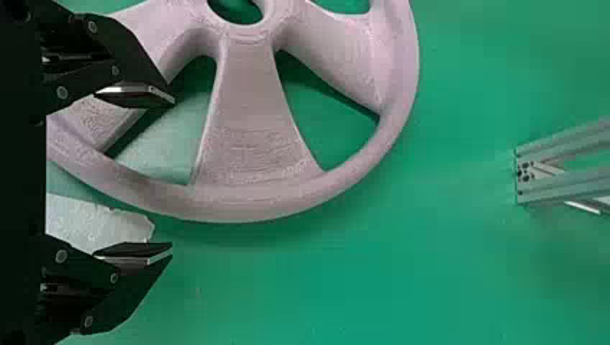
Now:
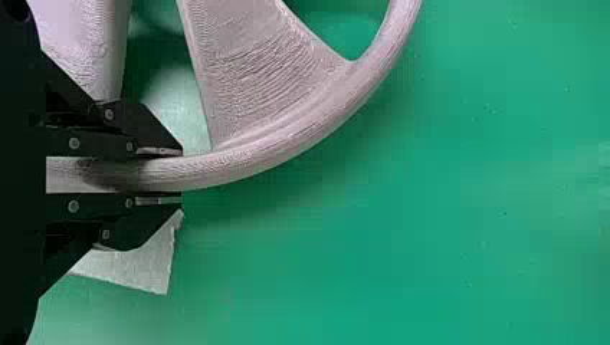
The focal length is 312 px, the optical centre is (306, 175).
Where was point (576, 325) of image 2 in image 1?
[491, 298]
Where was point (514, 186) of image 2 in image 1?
[440, 186]
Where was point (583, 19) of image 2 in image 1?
[488, 48]
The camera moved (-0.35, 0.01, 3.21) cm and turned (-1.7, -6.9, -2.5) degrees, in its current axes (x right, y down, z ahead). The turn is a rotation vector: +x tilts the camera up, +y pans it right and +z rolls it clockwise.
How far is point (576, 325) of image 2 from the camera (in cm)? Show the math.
In image 1: (491, 298)
Lens distortion: small
Without the rotation = (491, 298) rotated by (1.7, 6.9, 2.5) degrees = (537, 306)
Disparity in x = 537 − 576 = -39 px
Pixels from centre = 537 − 306 = 231 px
Depth = (focal length × move right − pixels from centre × move ahead) ÷ disparity = (312 × (-0.35) − 231 × 3.21) ÷ (-39) = (-109.2 − 741.51) ÷ (-39) = -850.71 ÷ (-39) = 21.8 cm
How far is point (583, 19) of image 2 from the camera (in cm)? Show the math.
In image 1: (488, 48)
Lens distortion: small
Without the rotation = (488, 48) rotated by (1.7, 6.9, 2.5) degrees = (552, 35)
Disparity in x = 552 − 583 = -31 px
Pixels from centre = 552 − 306 = 246 px
Depth = (focal length × move right − pixels from centre × move ahead) ÷ disparity = (312 × (-0.35) − 246 × 3.21) ÷ (-31) = (-109.2 − 789.66) ÷ (-31) = -898.86 ÷ (-31) = 29.0 cm
